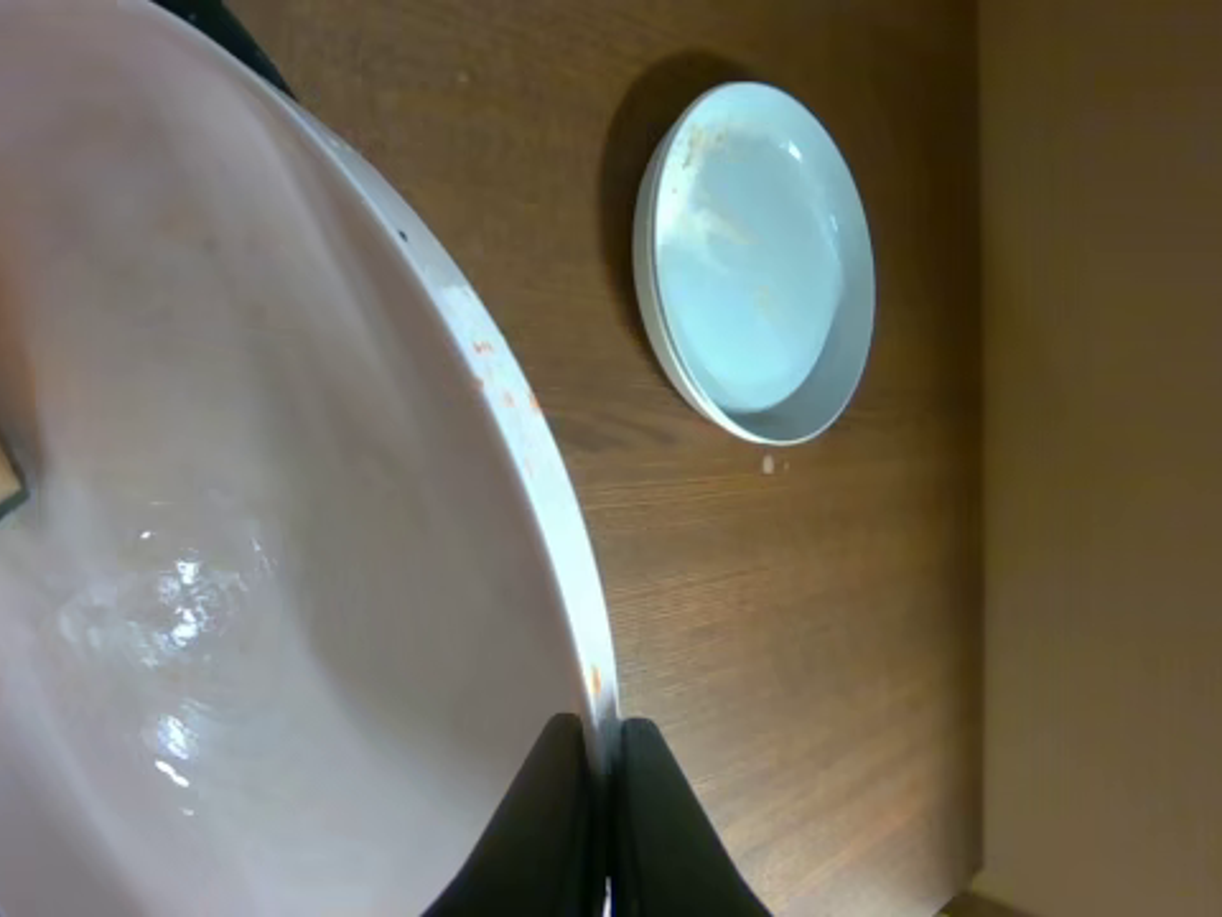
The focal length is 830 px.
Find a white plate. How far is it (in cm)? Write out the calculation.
Location: (754, 276)
Endpoints: (754, 85), (754, 439)
Apparent size = 439 − 85 = 354 px
Real size ≈ 18.6 cm
Distance = focal length × real size ÷ apparent size = 830 × 18.6 ÷ 354 = 43.6 cm
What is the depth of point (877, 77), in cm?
55.3
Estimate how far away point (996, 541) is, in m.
0.67
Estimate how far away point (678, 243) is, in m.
0.42
